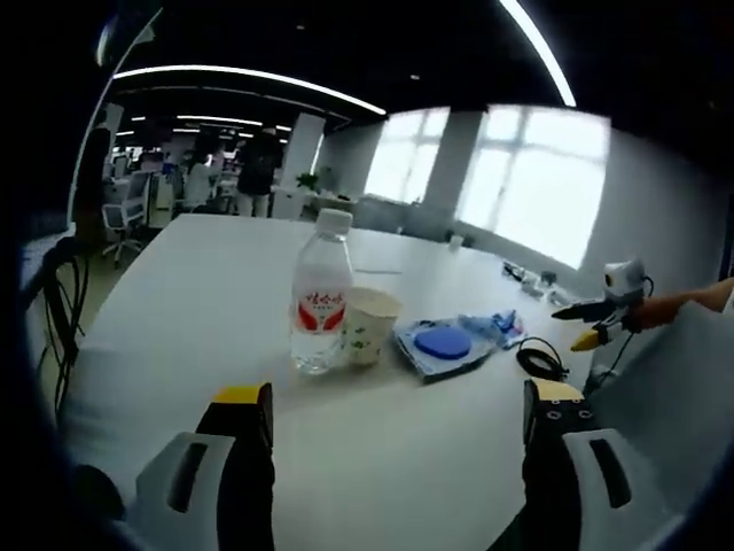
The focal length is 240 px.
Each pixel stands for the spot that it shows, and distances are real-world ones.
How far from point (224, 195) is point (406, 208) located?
2368mm

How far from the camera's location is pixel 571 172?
1.806m

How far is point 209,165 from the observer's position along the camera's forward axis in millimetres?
2201

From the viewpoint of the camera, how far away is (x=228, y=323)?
278mm

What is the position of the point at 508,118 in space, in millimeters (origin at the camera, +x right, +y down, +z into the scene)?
(1478, -2041, 2286)

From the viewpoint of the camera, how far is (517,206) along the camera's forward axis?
2.340 meters

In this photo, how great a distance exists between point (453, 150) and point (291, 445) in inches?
138.79

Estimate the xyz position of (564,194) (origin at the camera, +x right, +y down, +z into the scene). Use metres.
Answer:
(1.776, -0.887, 1.901)

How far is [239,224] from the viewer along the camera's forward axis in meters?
0.753

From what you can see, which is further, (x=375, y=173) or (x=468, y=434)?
(x=375, y=173)

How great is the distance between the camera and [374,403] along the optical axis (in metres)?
0.239

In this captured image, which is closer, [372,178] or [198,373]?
[198,373]

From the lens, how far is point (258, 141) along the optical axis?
197.7 cm

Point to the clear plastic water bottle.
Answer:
(321, 293)

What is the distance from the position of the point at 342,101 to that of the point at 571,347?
5555 millimetres

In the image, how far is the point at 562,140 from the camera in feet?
5.956

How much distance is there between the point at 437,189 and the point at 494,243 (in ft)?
3.839

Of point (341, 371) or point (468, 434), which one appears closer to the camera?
point (468, 434)
